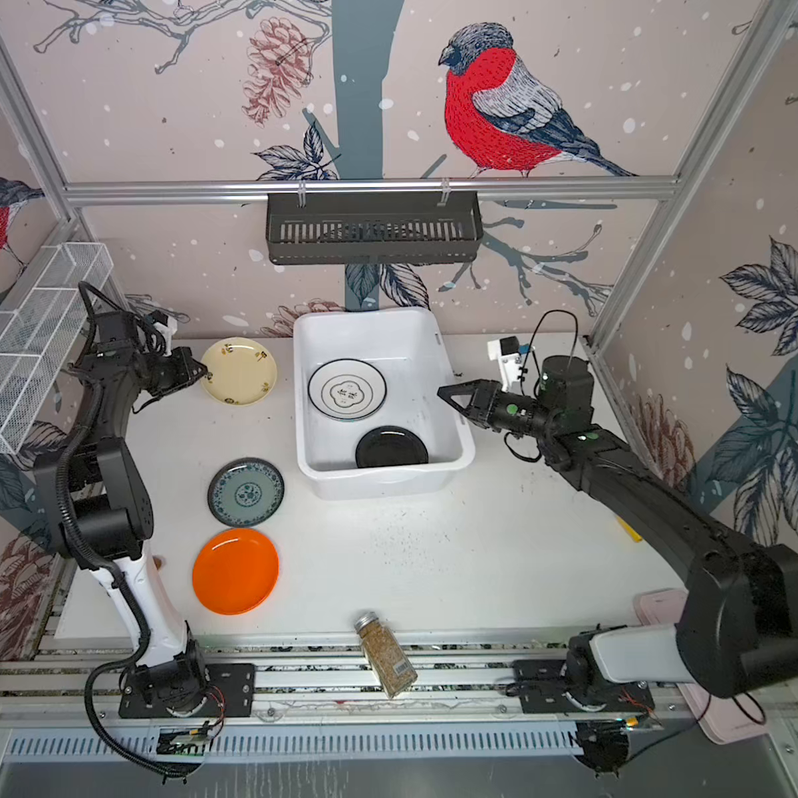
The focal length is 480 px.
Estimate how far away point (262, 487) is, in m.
0.978
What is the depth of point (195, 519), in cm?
93.8
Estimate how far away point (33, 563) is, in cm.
88.4
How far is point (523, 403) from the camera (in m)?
0.713
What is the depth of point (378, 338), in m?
1.129
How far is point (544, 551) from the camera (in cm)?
88.9
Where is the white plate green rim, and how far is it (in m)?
(342, 390), 1.118 m
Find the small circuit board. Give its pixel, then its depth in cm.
(169, 743), 71.9 cm
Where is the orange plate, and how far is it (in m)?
(237, 568), 0.868 m
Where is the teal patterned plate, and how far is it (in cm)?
(246, 491), 97.0 cm
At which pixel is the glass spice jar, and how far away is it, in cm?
(397, 675), 71.9 cm
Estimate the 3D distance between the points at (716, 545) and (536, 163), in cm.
75.5
